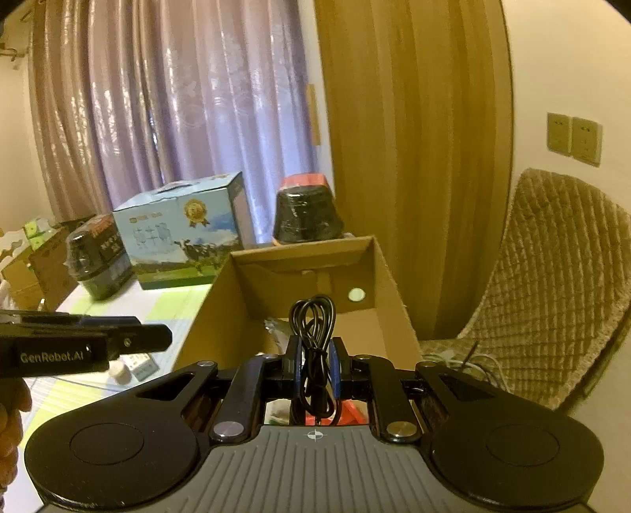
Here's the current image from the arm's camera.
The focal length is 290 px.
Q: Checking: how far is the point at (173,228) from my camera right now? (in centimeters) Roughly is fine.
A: about 53 centimeters
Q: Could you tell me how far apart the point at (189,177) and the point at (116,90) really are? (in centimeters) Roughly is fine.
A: about 71 centimeters
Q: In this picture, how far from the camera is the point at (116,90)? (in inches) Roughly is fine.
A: about 43 inches
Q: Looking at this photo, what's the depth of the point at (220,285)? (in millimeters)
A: about 371 millimeters
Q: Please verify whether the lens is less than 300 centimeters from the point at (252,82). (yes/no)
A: yes
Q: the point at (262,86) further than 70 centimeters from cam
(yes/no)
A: yes
